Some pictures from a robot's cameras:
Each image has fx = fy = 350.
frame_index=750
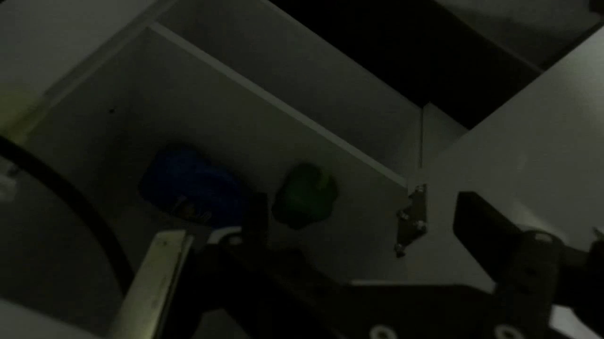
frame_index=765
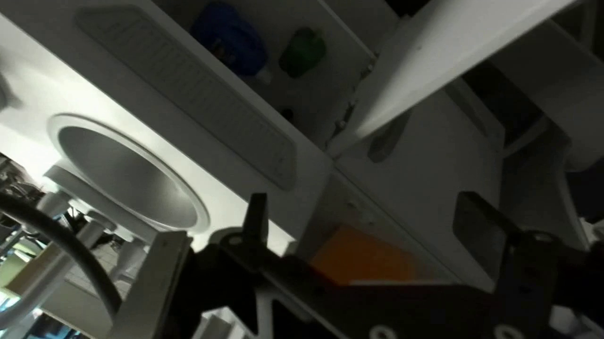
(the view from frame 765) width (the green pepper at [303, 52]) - 5 centimetres
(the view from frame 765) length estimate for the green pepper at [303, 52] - 7 centimetres
